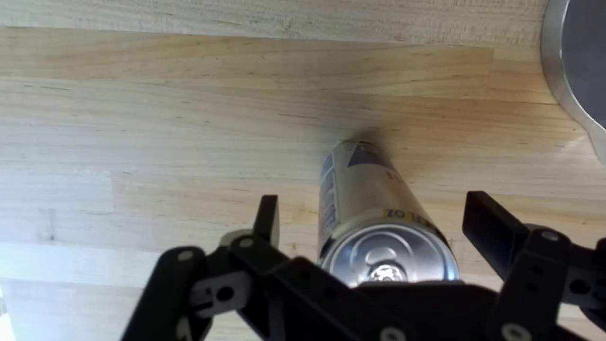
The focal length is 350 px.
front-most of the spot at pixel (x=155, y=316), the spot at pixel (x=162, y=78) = spot at pixel (x=155, y=316)
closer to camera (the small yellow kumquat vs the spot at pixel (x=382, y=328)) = Not visible
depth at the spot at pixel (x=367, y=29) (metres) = 0.23
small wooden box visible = 0
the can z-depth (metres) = 0.16
